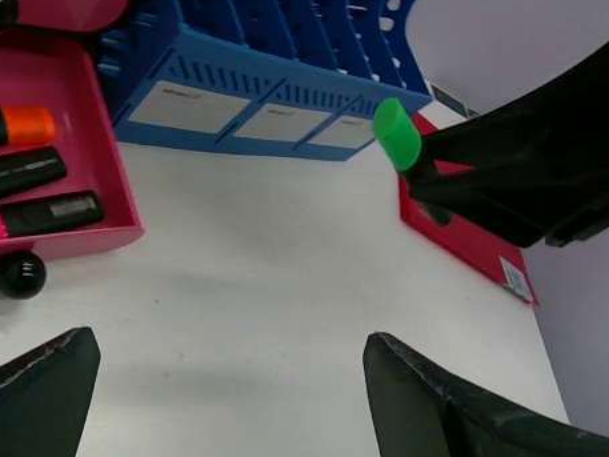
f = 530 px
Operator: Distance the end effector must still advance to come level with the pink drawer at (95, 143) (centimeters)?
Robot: 23.2cm.
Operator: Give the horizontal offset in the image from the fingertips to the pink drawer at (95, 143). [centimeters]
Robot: 10.5cm to the left.
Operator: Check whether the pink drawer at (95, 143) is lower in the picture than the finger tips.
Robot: No.
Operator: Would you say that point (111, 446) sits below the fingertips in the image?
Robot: Yes.
